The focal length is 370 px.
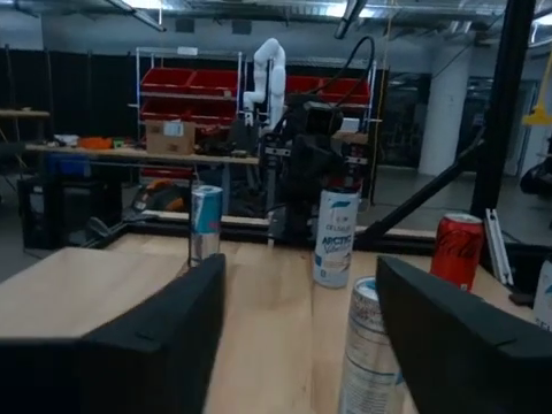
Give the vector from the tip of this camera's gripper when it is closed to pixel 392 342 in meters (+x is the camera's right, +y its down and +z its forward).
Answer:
(0.020, 0.015, -0.013)

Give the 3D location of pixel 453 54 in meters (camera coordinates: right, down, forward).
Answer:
(2.438, -2.092, 5.090)

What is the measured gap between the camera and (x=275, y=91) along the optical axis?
9.354 ft

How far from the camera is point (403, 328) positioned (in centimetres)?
9.0

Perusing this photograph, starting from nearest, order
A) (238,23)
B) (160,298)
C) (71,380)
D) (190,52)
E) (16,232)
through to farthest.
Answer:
(71,380), (160,298), (16,232), (190,52), (238,23)

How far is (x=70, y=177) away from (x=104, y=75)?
1.596 metres

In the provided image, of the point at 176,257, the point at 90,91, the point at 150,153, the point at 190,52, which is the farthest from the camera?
the point at 190,52

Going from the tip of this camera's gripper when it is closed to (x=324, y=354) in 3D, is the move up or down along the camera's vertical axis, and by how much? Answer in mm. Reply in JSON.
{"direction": "down", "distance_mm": 150}

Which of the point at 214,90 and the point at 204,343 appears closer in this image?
the point at 204,343

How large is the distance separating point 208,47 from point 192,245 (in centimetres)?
497.9

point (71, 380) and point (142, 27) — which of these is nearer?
point (71, 380)

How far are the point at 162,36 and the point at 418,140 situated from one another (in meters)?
3.741

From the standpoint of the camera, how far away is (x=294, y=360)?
1.350ft

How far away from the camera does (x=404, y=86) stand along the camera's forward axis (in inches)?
202.43

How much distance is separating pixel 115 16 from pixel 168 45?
724 mm

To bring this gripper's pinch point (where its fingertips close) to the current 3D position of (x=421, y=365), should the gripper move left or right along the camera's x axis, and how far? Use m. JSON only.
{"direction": "right", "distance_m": 0.022}

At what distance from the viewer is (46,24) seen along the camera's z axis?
15.603 ft

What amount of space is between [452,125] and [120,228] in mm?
5339

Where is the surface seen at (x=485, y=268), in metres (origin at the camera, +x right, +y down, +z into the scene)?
(0.408, 0.120, 0.718)

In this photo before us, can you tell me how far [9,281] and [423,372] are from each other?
1.715 feet

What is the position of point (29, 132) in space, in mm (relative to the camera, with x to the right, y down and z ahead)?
(-2678, -805, 4019)

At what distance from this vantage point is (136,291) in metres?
0.449

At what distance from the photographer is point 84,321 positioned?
1.243ft

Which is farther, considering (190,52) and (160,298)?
(190,52)

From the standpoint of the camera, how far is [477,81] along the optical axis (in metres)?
5.107

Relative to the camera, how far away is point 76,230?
11.068 ft

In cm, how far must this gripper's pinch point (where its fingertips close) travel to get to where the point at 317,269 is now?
49.8
